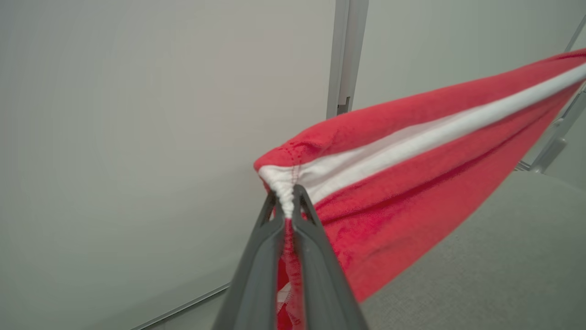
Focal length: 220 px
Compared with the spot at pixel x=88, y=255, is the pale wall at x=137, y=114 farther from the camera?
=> No
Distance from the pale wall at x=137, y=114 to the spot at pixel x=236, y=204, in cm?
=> 23.2 cm
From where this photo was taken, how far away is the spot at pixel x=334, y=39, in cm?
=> 38.4 cm
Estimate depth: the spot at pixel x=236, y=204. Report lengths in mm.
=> 449 mm
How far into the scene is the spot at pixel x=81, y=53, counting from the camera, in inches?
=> 9.0 in
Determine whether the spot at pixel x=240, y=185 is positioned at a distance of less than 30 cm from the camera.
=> No
